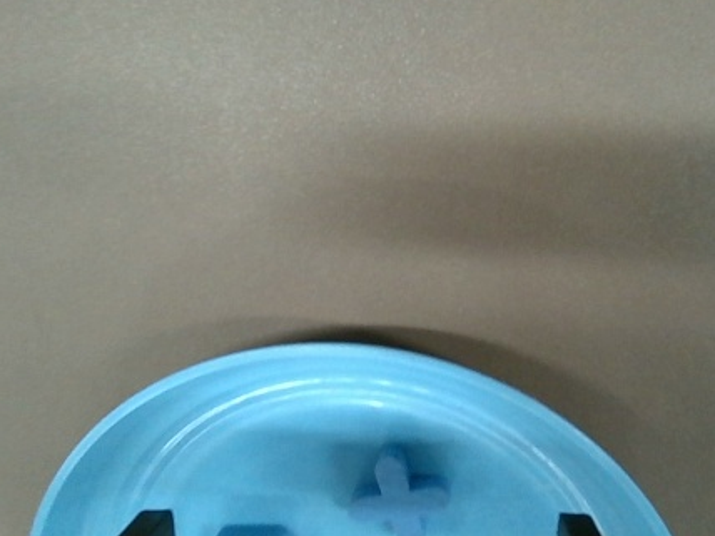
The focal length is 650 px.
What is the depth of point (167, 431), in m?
0.19
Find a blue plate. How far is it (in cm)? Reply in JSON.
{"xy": [258, 438], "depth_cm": 19.5}
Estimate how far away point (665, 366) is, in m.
0.18
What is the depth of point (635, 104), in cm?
16.5
